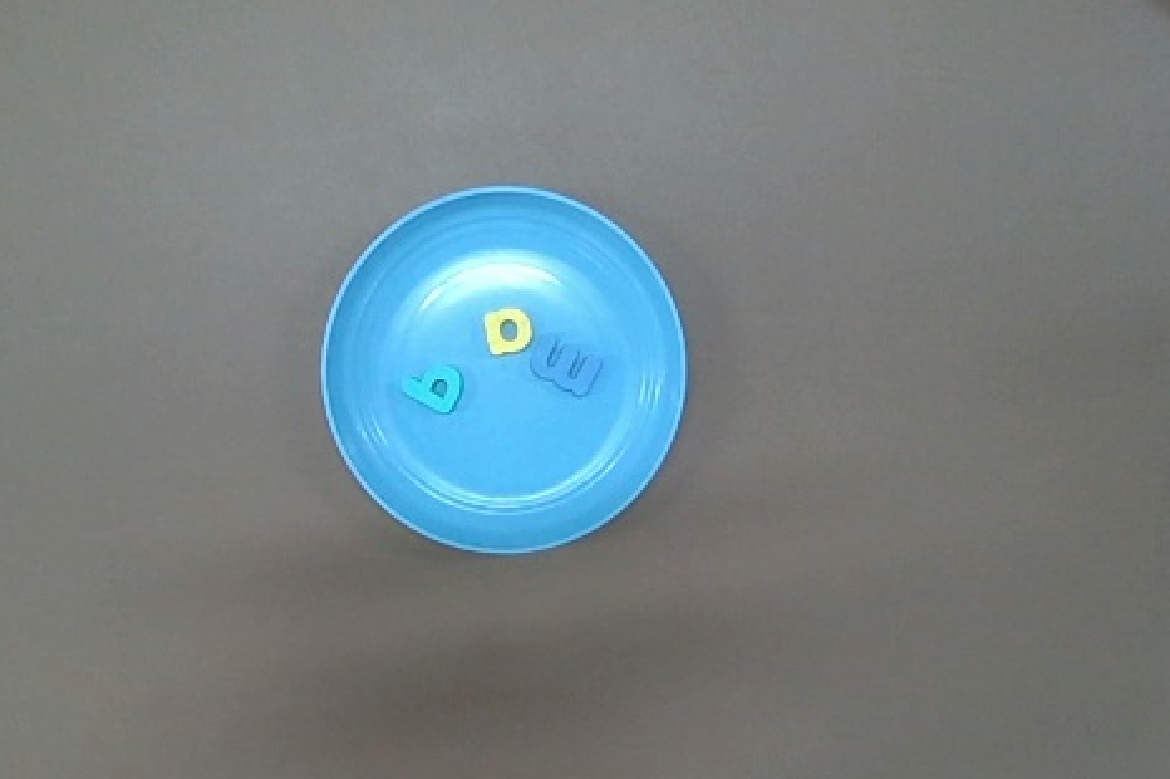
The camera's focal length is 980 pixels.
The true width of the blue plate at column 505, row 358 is 7.7 in.
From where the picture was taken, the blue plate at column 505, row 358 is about 21.4 in away.
